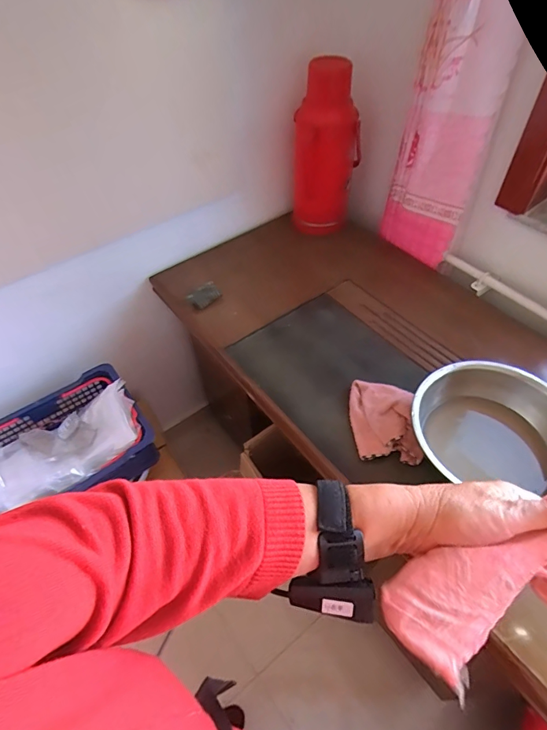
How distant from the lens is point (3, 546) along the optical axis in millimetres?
224

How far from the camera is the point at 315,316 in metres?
0.928

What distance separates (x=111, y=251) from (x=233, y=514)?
0.809m

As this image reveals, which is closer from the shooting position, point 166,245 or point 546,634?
point 546,634

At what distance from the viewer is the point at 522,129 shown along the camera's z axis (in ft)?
2.659

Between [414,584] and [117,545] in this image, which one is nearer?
[117,545]

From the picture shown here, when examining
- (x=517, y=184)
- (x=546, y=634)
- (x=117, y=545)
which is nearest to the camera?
(x=117, y=545)

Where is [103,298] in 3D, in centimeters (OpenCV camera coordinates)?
(-41.6, -16.2, 102.6)

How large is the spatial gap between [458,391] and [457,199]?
46.8cm

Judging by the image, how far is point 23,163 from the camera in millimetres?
464

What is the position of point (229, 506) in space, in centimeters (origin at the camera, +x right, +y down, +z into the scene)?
(-3.2, 10.2, 30.3)

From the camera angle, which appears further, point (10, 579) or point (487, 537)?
point (487, 537)

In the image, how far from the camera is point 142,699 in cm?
24.8

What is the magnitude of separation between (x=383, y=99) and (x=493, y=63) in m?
0.449

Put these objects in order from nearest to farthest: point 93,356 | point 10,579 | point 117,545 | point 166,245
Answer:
point 10,579 → point 117,545 → point 166,245 → point 93,356

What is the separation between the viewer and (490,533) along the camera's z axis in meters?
0.315

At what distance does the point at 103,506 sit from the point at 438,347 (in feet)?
2.857

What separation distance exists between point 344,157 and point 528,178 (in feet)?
1.317

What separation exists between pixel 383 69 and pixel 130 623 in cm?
127.4

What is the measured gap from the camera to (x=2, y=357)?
3.284ft

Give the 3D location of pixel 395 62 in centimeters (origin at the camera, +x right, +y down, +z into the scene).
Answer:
(30.7, -75.9, 105.2)

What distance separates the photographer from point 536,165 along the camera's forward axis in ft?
2.698

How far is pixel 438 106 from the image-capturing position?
2.609 feet
